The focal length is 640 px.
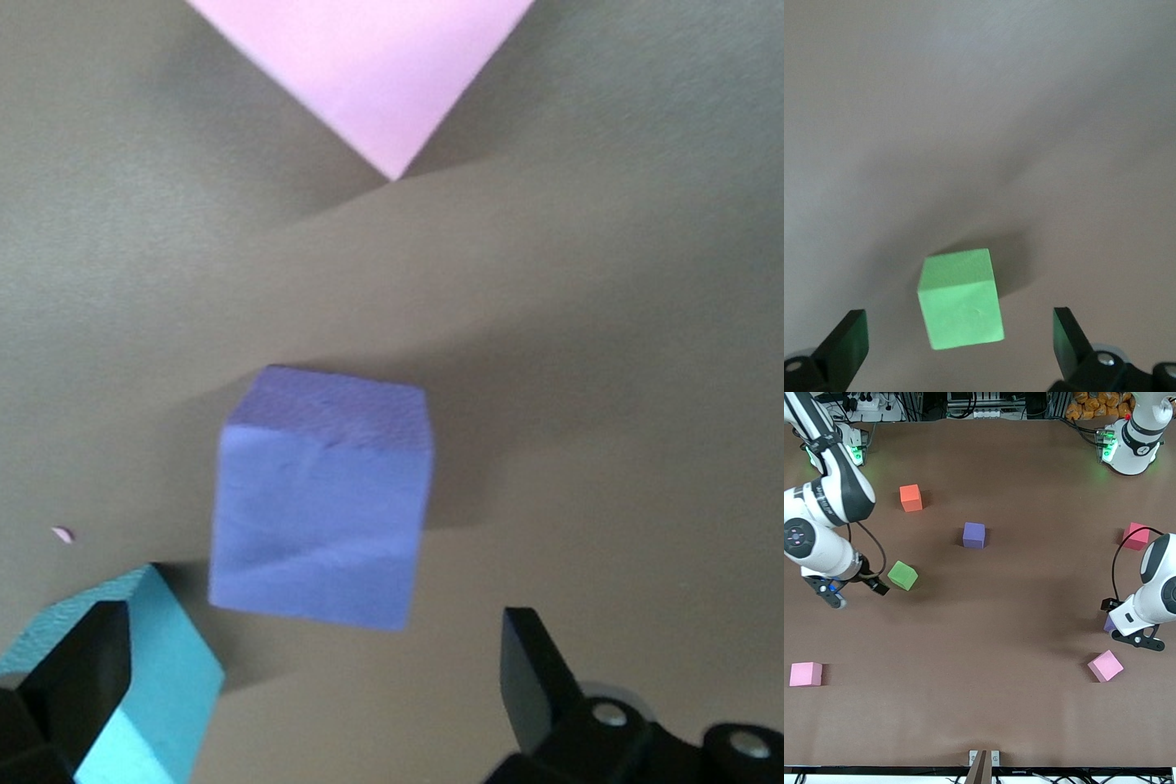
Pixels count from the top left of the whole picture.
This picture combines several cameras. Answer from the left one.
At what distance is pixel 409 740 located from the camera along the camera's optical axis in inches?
11.10

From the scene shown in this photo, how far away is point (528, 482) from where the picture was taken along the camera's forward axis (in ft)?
0.792

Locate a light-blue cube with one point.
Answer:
[139,670]

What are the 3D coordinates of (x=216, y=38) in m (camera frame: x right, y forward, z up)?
(-0.054, 0.192, 0.109)

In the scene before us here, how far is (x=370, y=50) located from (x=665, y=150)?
4.43 inches

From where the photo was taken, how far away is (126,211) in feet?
0.679

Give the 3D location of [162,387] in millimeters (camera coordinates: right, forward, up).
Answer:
(-84, 227, 2)

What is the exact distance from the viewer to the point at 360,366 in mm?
226

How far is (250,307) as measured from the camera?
8.60 inches

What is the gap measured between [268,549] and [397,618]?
44 millimetres

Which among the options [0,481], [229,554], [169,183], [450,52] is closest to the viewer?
[450,52]

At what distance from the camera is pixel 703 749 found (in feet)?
0.337

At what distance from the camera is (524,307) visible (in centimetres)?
22.0

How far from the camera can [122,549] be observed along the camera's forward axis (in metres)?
0.249

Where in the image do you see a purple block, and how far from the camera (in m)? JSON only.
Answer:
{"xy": [318, 500], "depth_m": 0.177}

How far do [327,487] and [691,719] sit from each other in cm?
21.4

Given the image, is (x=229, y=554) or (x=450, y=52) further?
(x=229, y=554)

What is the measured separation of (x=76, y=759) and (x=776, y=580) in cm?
25.4

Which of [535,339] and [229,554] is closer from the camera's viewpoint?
[229,554]
